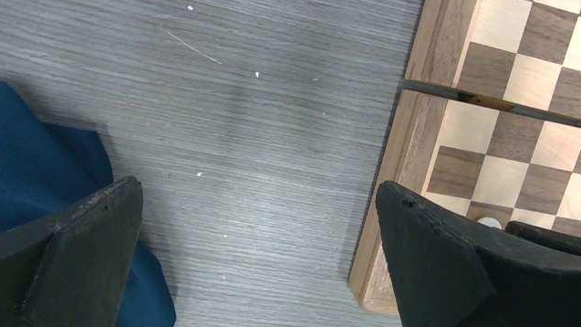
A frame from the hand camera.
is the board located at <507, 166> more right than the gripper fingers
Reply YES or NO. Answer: YES.
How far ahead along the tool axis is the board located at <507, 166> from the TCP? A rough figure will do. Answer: Roughly 0.06 m.
